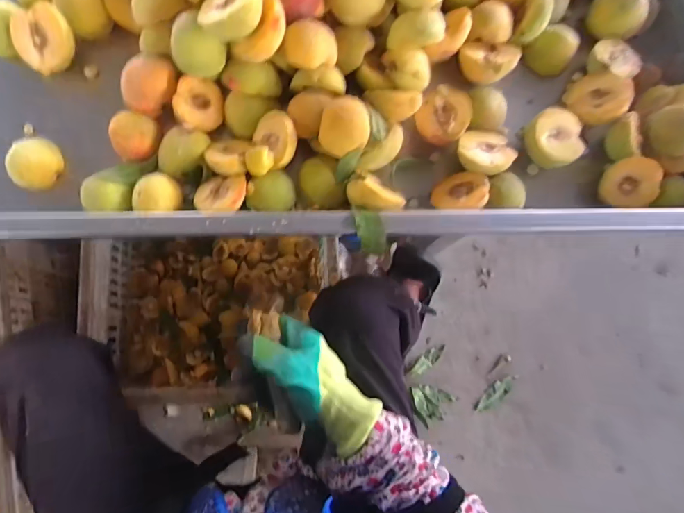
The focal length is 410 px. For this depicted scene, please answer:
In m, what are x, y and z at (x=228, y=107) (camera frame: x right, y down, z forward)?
(-0.130, -0.168, 0.462)

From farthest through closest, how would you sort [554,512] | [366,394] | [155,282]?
[554,512] > [155,282] > [366,394]

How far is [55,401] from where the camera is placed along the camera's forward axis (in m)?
0.38

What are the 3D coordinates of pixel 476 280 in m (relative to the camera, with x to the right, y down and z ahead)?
(0.293, 0.053, 0.914)

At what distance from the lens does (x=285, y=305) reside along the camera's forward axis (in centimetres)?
67.2

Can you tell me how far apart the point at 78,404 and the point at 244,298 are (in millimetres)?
280

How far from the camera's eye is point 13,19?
43.9cm

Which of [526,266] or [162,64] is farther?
[526,266]

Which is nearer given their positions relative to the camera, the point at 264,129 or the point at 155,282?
the point at 264,129

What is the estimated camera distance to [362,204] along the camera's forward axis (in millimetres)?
439

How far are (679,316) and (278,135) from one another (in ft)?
3.23

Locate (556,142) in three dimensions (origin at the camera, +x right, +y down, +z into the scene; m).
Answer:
(0.241, -0.128, 0.482)

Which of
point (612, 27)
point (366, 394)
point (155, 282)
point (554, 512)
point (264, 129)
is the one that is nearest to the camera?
point (366, 394)

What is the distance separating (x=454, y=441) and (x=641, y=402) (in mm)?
462

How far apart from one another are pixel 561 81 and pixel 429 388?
587 millimetres

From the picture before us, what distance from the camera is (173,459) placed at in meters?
0.47

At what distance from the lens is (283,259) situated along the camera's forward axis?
671mm

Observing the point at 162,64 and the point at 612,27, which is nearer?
the point at 162,64

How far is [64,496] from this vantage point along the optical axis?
0.38 metres

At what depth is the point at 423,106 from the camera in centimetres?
48.7

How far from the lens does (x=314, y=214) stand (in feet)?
1.36

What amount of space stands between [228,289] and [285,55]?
0.36 m

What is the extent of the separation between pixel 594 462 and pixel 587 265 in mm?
458
